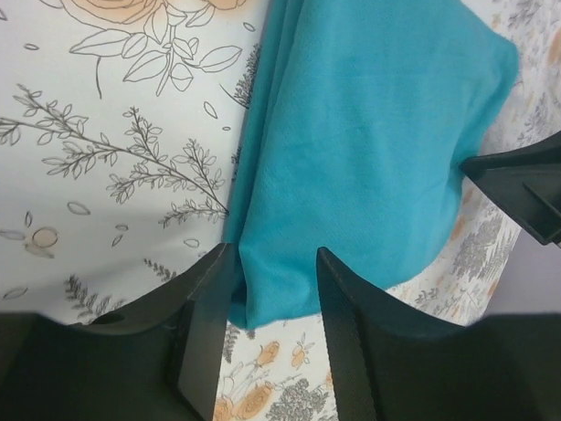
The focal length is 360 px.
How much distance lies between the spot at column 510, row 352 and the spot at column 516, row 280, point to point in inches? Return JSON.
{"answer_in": 30.5}
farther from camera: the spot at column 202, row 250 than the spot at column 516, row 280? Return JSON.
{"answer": false}
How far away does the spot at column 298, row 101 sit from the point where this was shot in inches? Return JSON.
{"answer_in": 5.8}
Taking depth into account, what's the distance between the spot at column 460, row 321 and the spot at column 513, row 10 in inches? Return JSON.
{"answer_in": 17.8}
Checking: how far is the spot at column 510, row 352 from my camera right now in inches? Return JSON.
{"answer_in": 1.2}
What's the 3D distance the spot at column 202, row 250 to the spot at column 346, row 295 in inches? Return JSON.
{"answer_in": 3.7}
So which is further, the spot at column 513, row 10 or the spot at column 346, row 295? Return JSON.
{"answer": "spot at column 513, row 10"}
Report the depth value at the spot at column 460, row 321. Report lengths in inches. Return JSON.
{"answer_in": 22.8}
